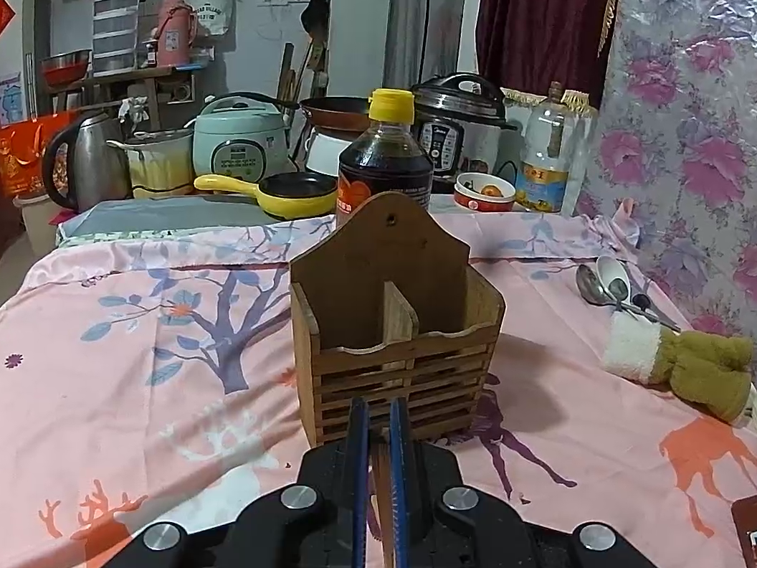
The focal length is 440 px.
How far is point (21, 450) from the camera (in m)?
0.282
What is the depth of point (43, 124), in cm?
140.3
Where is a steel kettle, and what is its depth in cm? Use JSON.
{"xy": [96, 170], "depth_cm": 79.9}
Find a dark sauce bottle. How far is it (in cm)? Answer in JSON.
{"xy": [383, 161], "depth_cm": 31.4}
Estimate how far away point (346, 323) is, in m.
0.330
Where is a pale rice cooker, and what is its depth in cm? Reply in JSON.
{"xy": [239, 135], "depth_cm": 83.1}
